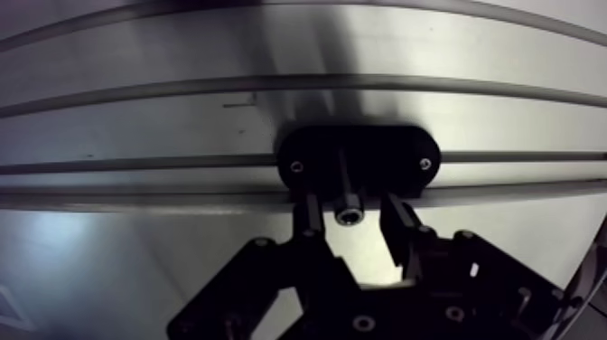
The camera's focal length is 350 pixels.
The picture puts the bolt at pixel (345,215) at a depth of 178 millimetres.
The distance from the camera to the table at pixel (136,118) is 202 millimetres.
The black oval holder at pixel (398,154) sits 204 millimetres from the camera.
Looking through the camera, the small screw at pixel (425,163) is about 208 millimetres away.
